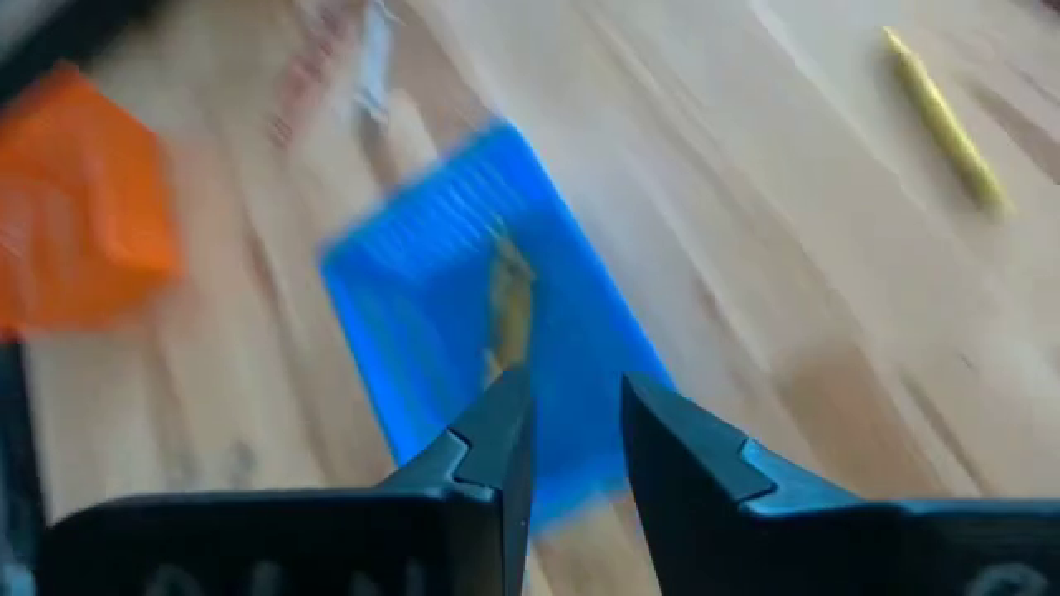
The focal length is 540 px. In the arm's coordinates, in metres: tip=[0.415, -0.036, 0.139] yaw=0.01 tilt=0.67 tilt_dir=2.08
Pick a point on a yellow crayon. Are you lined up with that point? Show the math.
Yellow crayon: pixel (951, 134)
Where the gripper would land if it went straight down: (676, 405)
Error right in the picture ≈ 0.120 m
Error up in the picture ≈ 0.112 m
Picture right, in the arm's axes = (cos(yaw), sin(yaw)) = (cos(0.01), sin(0.01)) = (1.000, 0.010)
Picture up, in the arm's axes = (-sin(yaw), cos(yaw)) = (-0.010, 1.000)
Move = error right × picture right + error up × picture up = 0.120 × (1.000, 0.010) + 0.112 × (-0.010, 1.000) = (0.119, 0.113) m
Target = tip + move = (0.415, -0.036) + (0.119, 0.113) = (0.534, 0.077) m
Length of the move = √(0.119² + 0.113²) = 0.164 m
Lined up (within 0.02 m)? 0.164 ≥ 0.02, so no
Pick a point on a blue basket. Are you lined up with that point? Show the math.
Blue basket: pixel (406, 267)
Where the gripper would land if it went straight down: (676, 405)
Error right in the picture ≈ -0.132 m
Error up in the picture ≈ 0.070 m
Picture right, in the arm's axes = (cos(yaw), sin(yaw)) = (cos(0.01), sin(0.01)) = (1.000, 0.010)
Picture up, in the arm's axes = (-sin(yaw), cos(yaw)) = (-0.010, 1.000)
Move = error right × picture right + error up × picture up = -0.132 × (1.000, 0.010) + 0.070 × (-0.010, 1.000) = (-0.133, 0.069) m
Target = tip + move = (0.415, -0.036) + (-0.133, 0.069) = (0.282, 0.033) m
Length of the move = √((-0.133)² + 0.069²) = 0.150 m
Lined up (within 0.02 m)? 0.150 ≥ 0.02, so no
